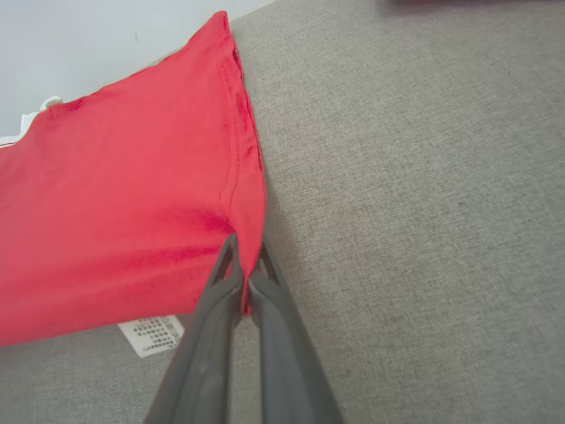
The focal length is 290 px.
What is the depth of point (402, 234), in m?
0.134
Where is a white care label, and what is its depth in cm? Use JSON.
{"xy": [152, 333], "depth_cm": 15.3}
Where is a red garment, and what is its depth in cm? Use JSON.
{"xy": [89, 215], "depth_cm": 20.7}
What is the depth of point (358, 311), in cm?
12.8
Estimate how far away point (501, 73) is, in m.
0.157
